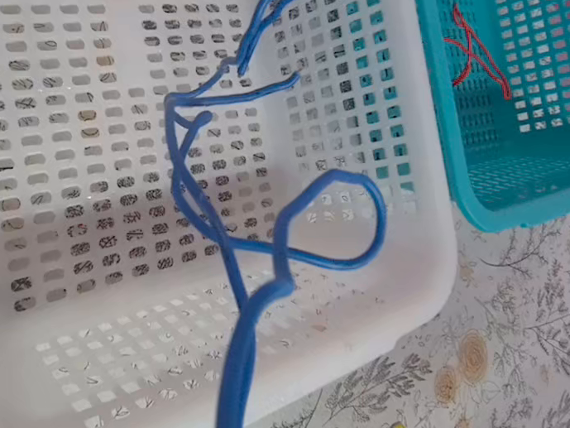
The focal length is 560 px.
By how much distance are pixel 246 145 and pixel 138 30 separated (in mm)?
97

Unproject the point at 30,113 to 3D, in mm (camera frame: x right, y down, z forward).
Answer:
(-134, -50, 277)

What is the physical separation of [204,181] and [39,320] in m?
0.12

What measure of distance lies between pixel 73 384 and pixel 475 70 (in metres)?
0.43

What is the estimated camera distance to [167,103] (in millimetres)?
322

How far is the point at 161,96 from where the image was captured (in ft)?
1.06

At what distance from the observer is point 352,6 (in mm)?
327

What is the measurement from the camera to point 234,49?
35.7cm

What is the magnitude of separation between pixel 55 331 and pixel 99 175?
7.8 centimetres

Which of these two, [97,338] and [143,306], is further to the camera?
[143,306]

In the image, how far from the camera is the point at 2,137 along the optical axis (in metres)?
0.27

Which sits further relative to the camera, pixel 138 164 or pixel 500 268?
pixel 500 268

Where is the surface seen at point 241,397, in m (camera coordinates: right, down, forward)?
(-0.008, 0.029, 0.099)

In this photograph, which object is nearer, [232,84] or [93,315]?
[93,315]

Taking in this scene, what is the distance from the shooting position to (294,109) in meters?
0.36

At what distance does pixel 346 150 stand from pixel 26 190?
0.607ft

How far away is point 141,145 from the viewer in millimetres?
320

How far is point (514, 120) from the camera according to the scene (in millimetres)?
537

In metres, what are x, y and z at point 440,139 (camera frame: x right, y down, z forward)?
(0.088, -0.042, 0.329)

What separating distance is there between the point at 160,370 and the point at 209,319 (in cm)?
4.6

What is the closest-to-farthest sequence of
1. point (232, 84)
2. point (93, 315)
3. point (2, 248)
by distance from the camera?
point (2, 248) → point (93, 315) → point (232, 84)

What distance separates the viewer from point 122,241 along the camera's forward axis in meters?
0.31

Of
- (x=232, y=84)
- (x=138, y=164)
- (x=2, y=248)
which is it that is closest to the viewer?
(x=2, y=248)
